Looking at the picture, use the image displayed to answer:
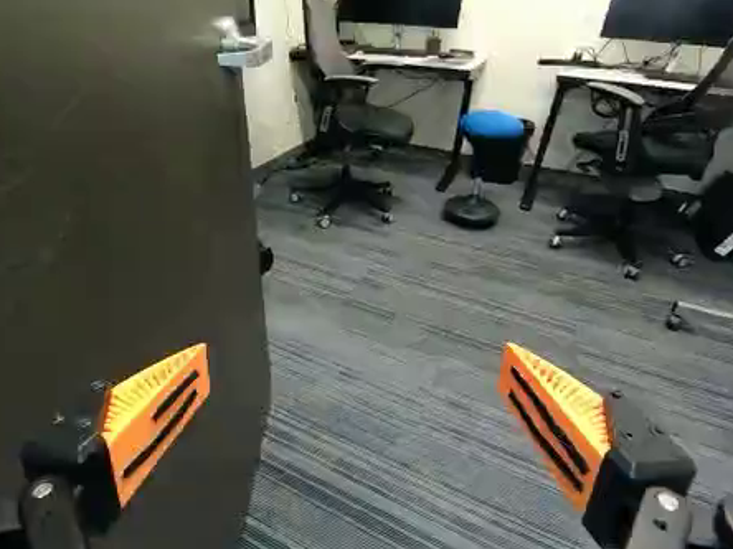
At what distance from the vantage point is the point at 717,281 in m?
2.033

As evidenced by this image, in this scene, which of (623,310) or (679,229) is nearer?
(623,310)

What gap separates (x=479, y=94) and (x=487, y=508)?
264.0 cm

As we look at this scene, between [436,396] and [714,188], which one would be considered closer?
[436,396]

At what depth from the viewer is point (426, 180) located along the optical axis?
2.841 metres

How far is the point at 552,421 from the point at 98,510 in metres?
0.149

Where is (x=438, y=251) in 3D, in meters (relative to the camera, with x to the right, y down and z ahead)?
(0.363, -0.124, 2.070)

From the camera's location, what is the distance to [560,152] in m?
2.862

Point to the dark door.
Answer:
[15, 180]

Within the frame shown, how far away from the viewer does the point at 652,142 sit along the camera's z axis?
1786 mm

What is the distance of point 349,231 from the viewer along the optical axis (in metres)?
2.176

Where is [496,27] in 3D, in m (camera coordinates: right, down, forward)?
(0.833, -1.615, 2.579)

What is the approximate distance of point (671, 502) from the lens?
110 mm

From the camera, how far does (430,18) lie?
247.4 cm

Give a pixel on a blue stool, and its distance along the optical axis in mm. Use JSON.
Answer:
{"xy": [492, 127], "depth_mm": 1965}

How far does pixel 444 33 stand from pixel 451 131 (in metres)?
0.656

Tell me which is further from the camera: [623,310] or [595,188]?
[595,188]

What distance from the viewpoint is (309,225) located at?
86.92 inches

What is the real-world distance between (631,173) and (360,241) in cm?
136.4
